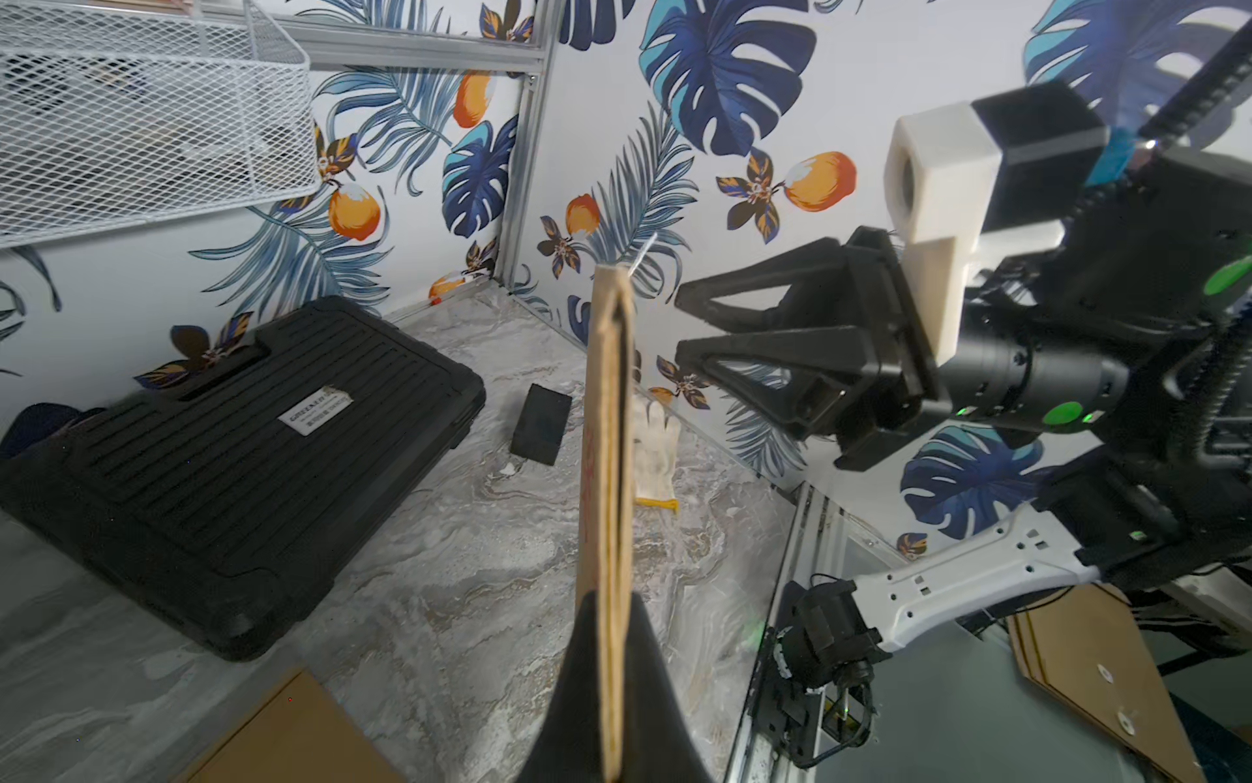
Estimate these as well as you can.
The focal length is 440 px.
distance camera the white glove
approximately 75.1 cm
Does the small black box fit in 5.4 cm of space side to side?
no
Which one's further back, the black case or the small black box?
the small black box
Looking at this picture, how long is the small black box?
approximately 11.2 cm
